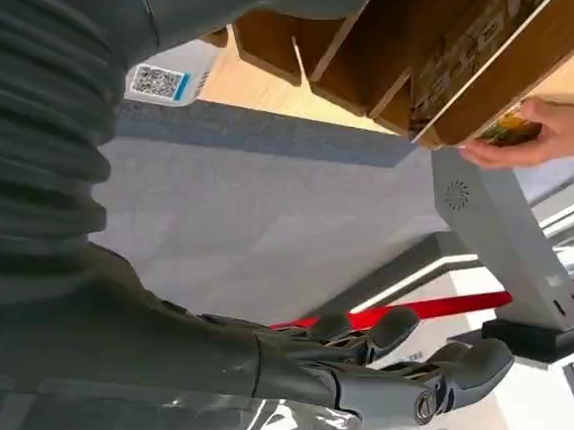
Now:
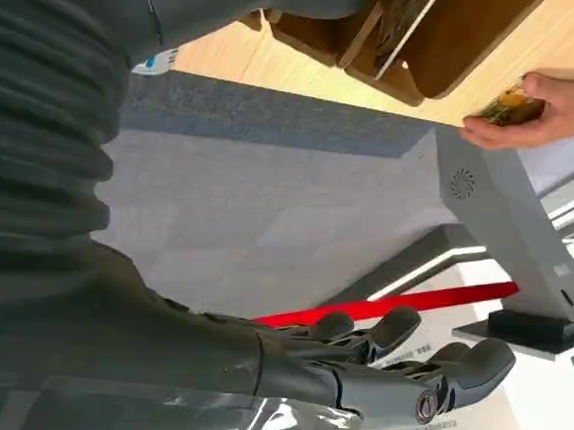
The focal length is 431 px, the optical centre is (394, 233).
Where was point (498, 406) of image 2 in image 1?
[490, 414]
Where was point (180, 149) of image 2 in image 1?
[176, 156]
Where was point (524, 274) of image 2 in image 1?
[517, 284]
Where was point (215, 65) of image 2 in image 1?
[233, 94]
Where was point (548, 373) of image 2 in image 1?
[540, 382]
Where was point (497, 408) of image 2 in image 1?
[488, 416]
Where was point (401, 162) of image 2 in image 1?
[394, 171]
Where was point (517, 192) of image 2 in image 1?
[512, 205]
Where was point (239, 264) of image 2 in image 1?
[231, 270]
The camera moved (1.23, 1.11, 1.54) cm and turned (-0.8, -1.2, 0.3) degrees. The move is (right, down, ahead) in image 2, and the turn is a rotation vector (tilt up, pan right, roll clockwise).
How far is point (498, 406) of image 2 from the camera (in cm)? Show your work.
Same point in image 1: (490, 414)
Lens distortion: small
With the camera's turn undone = (490, 414) rotated by (0.8, 1.2, -0.3) degrees = (500, 407)
Parallax in x = 500 - 498 = 2 px, too small to triangulate
Depth ≈ 304.6 cm
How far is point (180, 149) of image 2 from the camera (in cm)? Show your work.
Same point in image 1: (176, 156)
Lens distortion: small
With the camera's turn undone = (176, 156) rotated by (0.8, 1.2, -0.3) degrees = (186, 152)
Parallax in x = 186 - 180 = 6 px, too small to triangulate
Depth ≈ 157.0 cm
